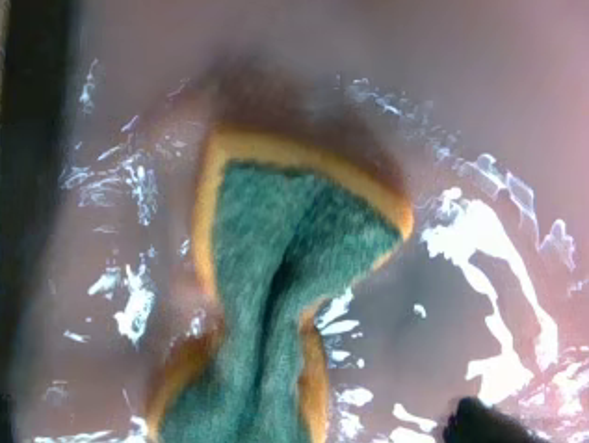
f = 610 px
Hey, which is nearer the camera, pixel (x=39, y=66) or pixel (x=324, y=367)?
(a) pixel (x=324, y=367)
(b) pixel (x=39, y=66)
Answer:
b
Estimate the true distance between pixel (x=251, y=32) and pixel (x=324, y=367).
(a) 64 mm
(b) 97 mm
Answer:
b
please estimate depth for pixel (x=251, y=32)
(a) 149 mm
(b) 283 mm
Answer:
a
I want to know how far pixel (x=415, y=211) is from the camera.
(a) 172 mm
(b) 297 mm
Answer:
a
